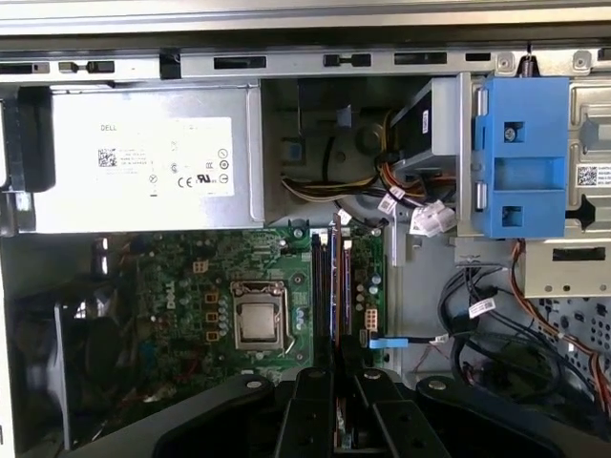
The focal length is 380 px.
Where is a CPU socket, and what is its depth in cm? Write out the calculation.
Pixel: (260, 301)
Endpoints: (258, 281), (258, 350)
Span in pixels = 350 - 281 = 69 px
Physical span ≈ 6.6 cm
Distance from the camera = focal length × physical span / span in pixels = 380 × 6.6 / 69 = 36.3 cm
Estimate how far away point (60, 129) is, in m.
0.20
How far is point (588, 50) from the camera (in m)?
0.19
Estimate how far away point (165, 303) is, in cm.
36.0
